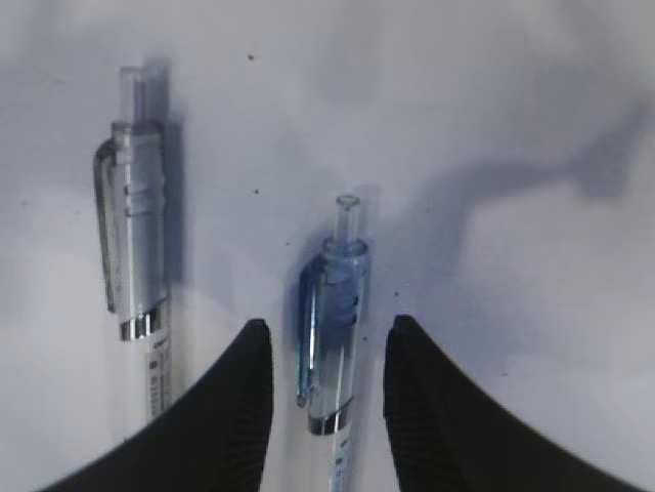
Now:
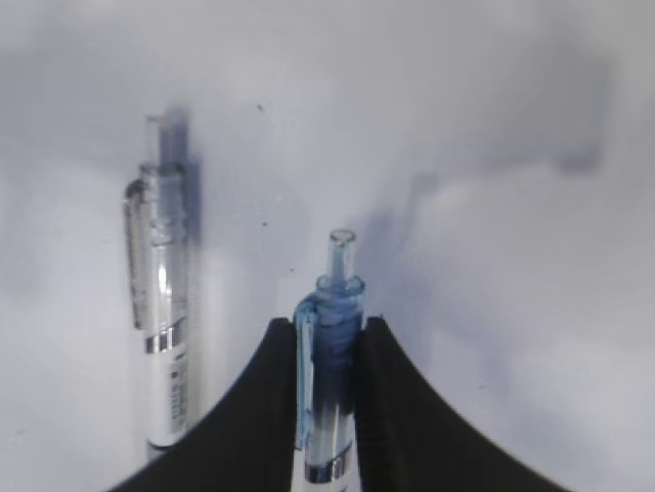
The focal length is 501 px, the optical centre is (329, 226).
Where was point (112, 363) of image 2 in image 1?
[84, 352]
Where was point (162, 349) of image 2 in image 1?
[139, 335]
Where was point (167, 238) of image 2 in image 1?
[143, 207]
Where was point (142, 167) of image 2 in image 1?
[115, 125]
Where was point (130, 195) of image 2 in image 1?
[101, 157]
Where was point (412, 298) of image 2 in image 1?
[422, 280]
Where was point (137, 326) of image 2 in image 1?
[111, 310]
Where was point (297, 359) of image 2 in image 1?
on the gripper
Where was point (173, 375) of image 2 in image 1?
[152, 365]
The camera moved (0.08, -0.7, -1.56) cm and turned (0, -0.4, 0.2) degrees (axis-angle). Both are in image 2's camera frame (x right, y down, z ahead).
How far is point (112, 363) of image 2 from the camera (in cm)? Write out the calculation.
In image 1: (84, 352)
Lens distortion: small
Corrected for the turn = (84, 352) rotated by (0, 0.4, -0.2) degrees = (89, 352)
Disparity in x = 89 - 112 = -23 px
Pixels from centre = 89 - 329 = -240 px
Depth = (focal length · move right - pixels from centre · move ahead) / disparity = (501 · 0.08 - (-240) · (-1.56)) / (-23) = (40.08 - 374.4) / (-23) = -334.32 / (-23) = 14.5 cm
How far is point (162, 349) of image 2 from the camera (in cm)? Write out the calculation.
In image 1: (139, 335)
Lens distortion: small
Corrected for the turn = (139, 335) rotated by (0, 0.4, -0.2) degrees = (143, 335)
Disparity in x = 143 - 162 = -19 px
Pixels from centre = 143 - 329 = -186 px
Depth = (focal length · move right - pixels from centre · move ahead) / disparity = (501 · 0.08 - (-186) · (-1.56)) / (-19) = (40.08 - 290.16) / (-19) = -250.08 / (-19) = 13.2 cm
